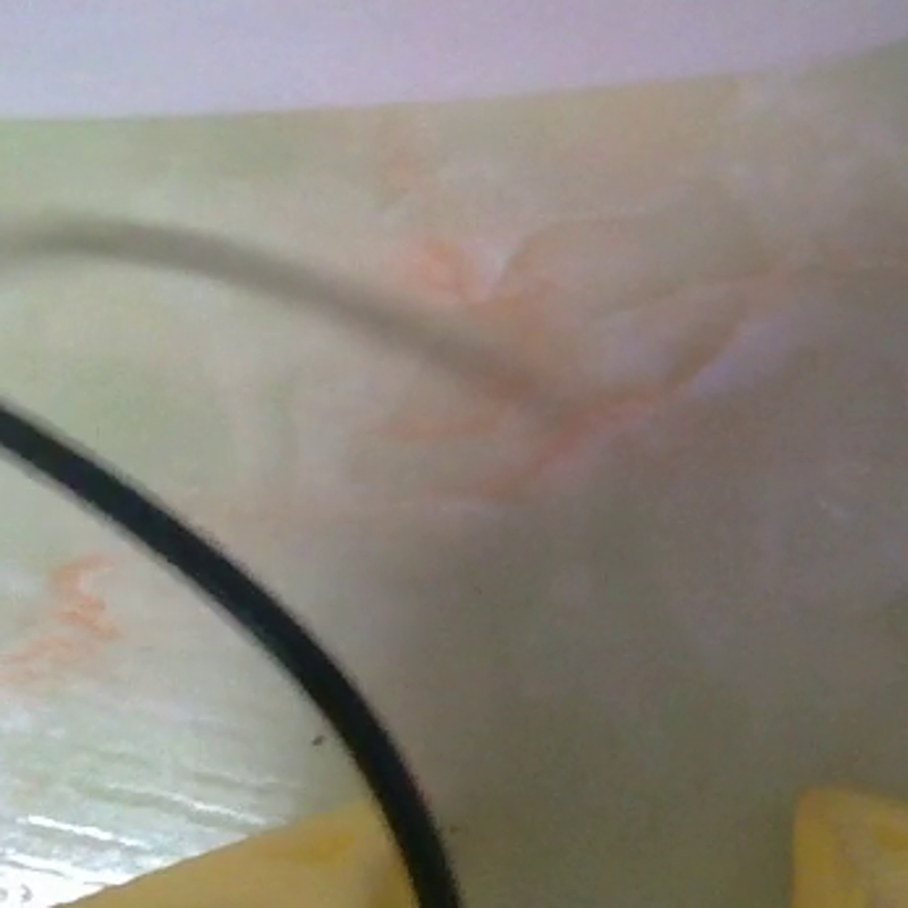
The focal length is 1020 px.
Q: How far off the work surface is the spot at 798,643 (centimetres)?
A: 0.0 centimetres
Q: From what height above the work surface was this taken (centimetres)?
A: 9.4 centimetres
